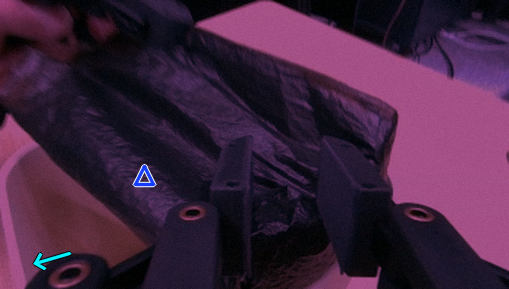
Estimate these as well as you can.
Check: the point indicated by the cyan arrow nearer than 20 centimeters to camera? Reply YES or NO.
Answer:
YES
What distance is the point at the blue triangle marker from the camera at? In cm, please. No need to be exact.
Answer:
11
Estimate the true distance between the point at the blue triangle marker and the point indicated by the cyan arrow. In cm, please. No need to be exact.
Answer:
8
